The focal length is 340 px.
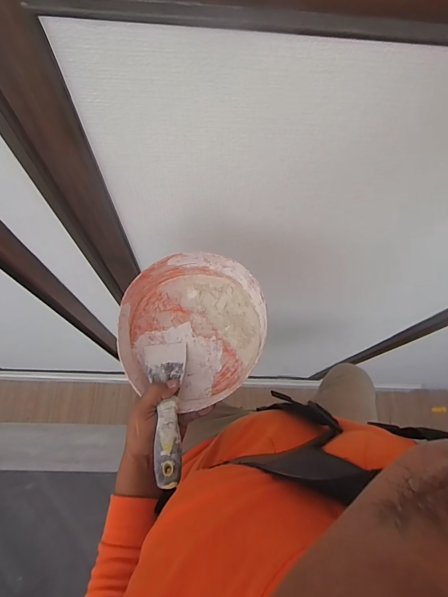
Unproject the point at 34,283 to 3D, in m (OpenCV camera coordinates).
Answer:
(-0.467, -0.038, 0.843)

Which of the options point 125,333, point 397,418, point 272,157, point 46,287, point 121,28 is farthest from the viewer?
point 397,418

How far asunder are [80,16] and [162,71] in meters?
0.076

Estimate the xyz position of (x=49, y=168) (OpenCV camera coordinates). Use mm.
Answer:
(-238, -178, 468)

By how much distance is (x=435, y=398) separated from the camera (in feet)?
7.613

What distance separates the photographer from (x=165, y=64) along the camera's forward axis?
325 millimetres

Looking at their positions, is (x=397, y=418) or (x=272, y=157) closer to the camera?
(x=272, y=157)

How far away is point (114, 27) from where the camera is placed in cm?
29.5

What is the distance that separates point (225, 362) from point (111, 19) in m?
0.410

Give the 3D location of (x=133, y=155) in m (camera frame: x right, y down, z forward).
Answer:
(-0.114, -0.180, 0.433)

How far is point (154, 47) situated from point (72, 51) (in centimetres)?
7.6

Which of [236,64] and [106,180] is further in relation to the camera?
[106,180]

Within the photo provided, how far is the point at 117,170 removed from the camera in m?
0.457

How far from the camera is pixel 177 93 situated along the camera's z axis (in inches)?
13.87

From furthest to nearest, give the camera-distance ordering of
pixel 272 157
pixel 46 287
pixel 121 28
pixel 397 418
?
pixel 397 418, pixel 46 287, pixel 272 157, pixel 121 28

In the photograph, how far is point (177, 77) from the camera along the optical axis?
33.6 cm

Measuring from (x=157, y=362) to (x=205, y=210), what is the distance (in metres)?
0.246

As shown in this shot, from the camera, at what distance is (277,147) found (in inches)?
16.37

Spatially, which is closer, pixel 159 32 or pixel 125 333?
pixel 159 32

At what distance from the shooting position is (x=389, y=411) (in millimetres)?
2441

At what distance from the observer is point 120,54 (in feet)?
1.033

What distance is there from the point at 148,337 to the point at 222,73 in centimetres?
34.8

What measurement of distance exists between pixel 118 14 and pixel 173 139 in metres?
0.135
